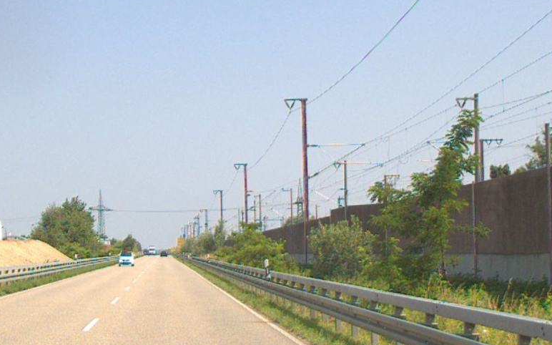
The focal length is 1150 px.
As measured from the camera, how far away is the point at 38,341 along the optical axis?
1932cm

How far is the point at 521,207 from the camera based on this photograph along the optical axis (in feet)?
110

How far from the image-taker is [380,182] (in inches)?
1229

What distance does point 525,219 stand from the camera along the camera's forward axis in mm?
33432

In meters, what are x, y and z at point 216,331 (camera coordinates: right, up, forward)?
(-1.16, -2.93, 22.31)

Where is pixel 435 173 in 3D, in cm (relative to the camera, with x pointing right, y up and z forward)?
(406, -3, 3009)

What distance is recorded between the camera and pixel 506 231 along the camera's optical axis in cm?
3523

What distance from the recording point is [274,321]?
25.6 m

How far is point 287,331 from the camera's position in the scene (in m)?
22.2

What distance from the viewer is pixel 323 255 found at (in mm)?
40343

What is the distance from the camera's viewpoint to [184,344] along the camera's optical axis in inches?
747

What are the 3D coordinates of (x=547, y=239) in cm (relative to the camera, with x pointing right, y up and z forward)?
(723, -172, 3147)
